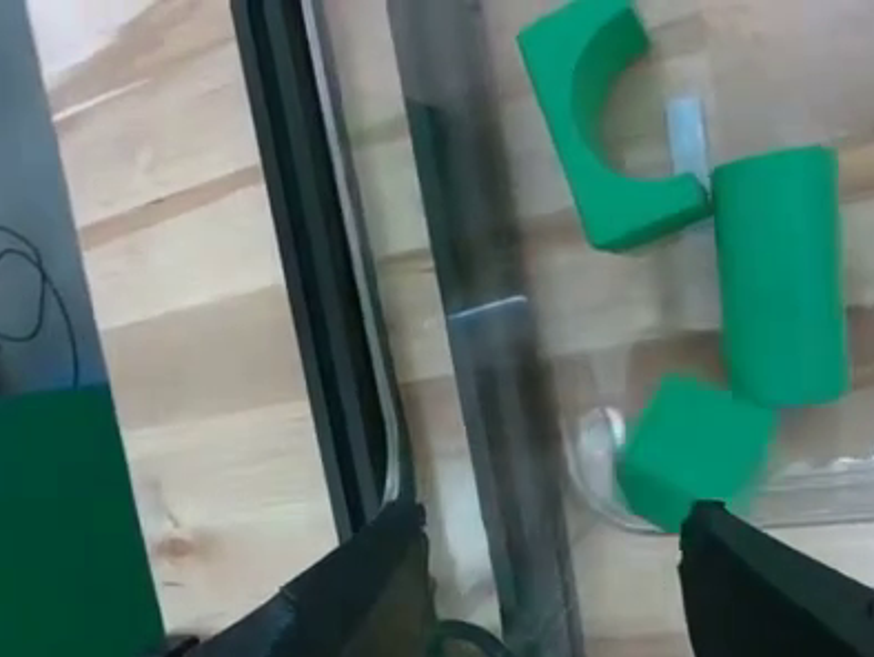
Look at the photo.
Input: Camera view: the green block near (697,440) left or right of the gripper?
Output: right
Input: If the hand keeps moving straight where it points, how far until the fingertips are level with the green block near (697,440), in metres? Number only.
Output: 0.081
